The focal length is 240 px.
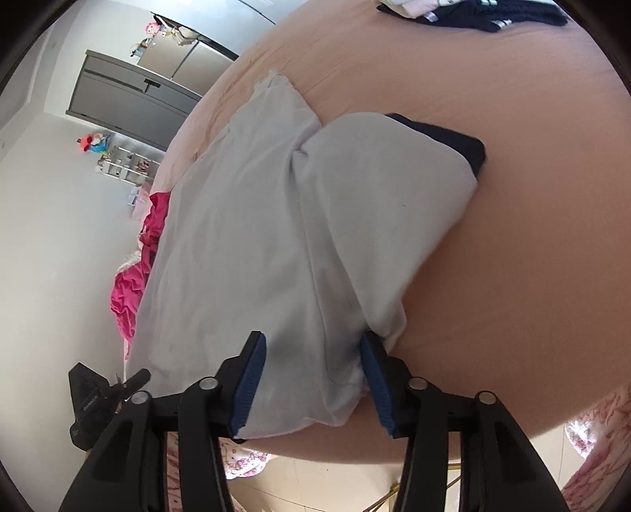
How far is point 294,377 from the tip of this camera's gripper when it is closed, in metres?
0.03

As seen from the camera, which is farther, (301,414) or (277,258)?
(277,258)

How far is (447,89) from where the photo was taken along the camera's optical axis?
0.12 metres

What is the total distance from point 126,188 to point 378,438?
2835mm

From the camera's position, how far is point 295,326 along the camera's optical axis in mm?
139

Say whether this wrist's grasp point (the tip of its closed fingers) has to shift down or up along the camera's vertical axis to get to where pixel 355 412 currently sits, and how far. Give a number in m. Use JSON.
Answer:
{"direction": "down", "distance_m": 0.039}

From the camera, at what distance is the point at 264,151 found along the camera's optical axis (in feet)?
0.74

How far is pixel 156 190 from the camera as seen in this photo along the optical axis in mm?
854

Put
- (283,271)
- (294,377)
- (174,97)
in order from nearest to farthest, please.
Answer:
(294,377), (283,271), (174,97)

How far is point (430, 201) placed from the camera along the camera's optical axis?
103mm

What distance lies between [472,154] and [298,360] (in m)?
0.15

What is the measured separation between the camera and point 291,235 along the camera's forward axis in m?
0.17

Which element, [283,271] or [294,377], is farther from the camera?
[283,271]

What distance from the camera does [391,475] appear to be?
46.3 centimetres

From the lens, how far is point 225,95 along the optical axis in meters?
0.54

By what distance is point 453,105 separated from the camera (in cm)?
11.2

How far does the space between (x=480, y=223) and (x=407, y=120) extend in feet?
0.28

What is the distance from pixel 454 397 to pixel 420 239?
0.228 ft

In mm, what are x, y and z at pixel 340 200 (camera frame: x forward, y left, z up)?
(139, -14, 44)

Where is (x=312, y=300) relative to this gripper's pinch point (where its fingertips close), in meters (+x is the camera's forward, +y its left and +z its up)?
(0.006, 0.003, 0.022)

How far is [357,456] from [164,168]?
1.22 m

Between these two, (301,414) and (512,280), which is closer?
(512,280)

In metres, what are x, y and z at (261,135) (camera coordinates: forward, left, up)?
(0.249, 0.064, 0.164)

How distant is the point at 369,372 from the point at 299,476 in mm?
1014

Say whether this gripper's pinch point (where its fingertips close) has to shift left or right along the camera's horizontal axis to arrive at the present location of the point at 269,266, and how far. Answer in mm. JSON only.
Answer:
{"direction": "left", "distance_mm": 35}

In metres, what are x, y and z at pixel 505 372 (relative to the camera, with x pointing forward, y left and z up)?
(0.075, -0.081, -0.042)

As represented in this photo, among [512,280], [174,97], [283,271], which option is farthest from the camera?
[174,97]
